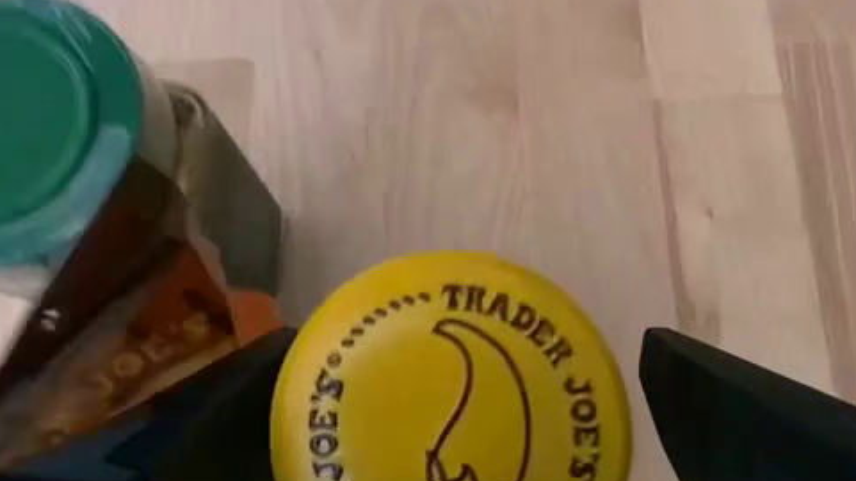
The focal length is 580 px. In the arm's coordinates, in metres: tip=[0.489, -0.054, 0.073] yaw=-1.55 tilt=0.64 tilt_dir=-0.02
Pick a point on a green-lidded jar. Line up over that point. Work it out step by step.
Green-lidded jar: pixel (0, 129)
Going straight down, the gripper lands at: (469, 363)
Offset right in the image: about -0.071 m
Offset up in the image: about 0.029 m
Image right, in the arm's axes = (cos(yaw), sin(yaw)) = (cos(-1.55), sin(-1.55)) = (0.021, -1.000)
Image up, in the arm's axes = (-sin(yaw), cos(yaw)) = (1.000, 0.021)
Move = offset right * image right + offset up * image up = -0.071 * (0.021, -1.000) + 0.029 * (1.000, 0.021) = (0.028, 0.072) m
Goal = tip + move = (0.489, -0.054) + (0.028, 0.072) = (0.517, 0.018) m
Length of the move = sqrt(0.028^2 + 0.072^2) = 0.077 m
Already lined up (within 0.02 m)? 0.077 >= 0.02, so no
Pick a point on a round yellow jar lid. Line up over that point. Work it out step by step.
Round yellow jar lid: pixel (449, 415)
Going straight down, the gripper lands at: (469, 363)
Offset right in the image: about -0.007 m
Offset up in the image: about -0.011 m
Image right, in the arm's axes = (cos(yaw), sin(yaw)) = (cos(-1.55), sin(-1.55)) = (0.021, -1.000)
Image up, in the arm's axes = (-sin(yaw), cos(yaw)) = (1.000, 0.021)
Move = offset right * image right + offset up * image up = -0.007 * (0.021, -1.000) + (-0.011) * (1.000, 0.021) = (-0.011, 0.007) m
Goal = tip + move = (0.489, -0.054) + (-0.011, 0.007) = (0.478, -0.047) m
Length of the move = sqrt((-0.011)^2 + 0.007^2) = 0.013 m
Already lined up (within 0.02 m)? 0.013 < 0.02, so yes
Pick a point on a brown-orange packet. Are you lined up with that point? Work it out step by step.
Brown-orange packet: pixel (109, 364)
Going straight down, the gripper lands at: (469, 363)
Offset right in the image: about -0.059 m
Offset up in the image: about -0.002 m
Image right, in the arm's axes = (cos(yaw), sin(yaw)) = (cos(-1.55), sin(-1.55)) = (0.021, -1.000)
Image up, in the arm's axes = (-sin(yaw), cos(yaw)) = (1.000, 0.021)
Move = offset right * image right + offset up * image up = -0.059 * (0.021, -1.000) + (-0.002) * (1.000, 0.021) = (-0.003, 0.059) m
Goal = tip + move = (0.489, -0.054) + (-0.003, 0.059) = (0.486, 0.005) m
Length of the move = sqrt((-0.003)^2 + 0.059^2) = 0.059 m
Lined up (within 0.02 m)? 0.059 >= 0.02, so no
